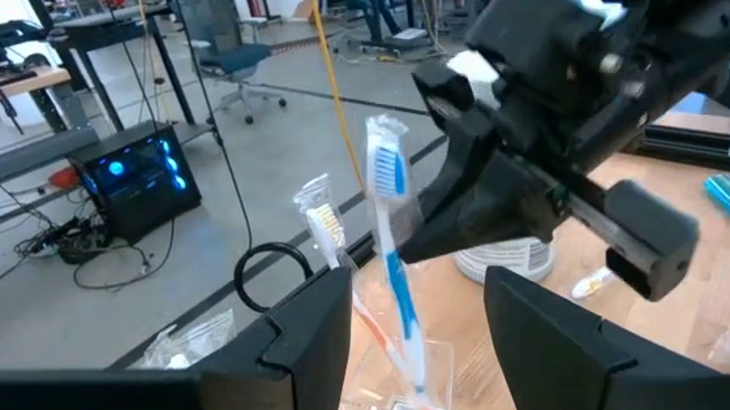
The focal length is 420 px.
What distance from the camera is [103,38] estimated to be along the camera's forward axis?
8.447 ft

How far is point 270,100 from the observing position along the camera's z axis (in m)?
3.874

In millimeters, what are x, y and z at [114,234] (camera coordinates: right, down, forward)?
(-1335, 160, 2275)

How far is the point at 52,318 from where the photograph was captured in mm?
1830

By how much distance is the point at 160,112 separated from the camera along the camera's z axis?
10.749 feet

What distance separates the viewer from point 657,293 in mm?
160

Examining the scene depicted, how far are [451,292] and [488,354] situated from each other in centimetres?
8.1

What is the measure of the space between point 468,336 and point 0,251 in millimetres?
2908

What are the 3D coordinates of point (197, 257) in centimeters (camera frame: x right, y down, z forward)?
(-80.1, 25.0, 204.4)

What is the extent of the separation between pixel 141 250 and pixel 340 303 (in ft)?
7.826

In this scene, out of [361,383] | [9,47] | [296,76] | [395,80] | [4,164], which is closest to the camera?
[361,383]

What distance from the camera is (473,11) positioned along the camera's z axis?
445.4 centimetres

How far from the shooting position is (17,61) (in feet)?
7.160

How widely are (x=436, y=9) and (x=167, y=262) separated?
3.770 metres

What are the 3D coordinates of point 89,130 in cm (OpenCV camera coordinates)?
(-140.6, -38.0, 218.4)

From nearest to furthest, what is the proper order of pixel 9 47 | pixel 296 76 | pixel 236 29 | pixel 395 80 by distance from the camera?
pixel 9 47, pixel 236 29, pixel 395 80, pixel 296 76

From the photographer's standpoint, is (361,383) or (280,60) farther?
(280,60)

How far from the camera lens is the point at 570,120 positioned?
0.190 meters

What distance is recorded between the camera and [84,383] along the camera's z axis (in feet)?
0.119

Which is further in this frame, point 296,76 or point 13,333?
point 296,76

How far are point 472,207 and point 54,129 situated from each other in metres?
2.746

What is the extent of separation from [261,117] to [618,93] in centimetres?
357.1

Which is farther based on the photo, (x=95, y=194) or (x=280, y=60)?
(x=280, y=60)
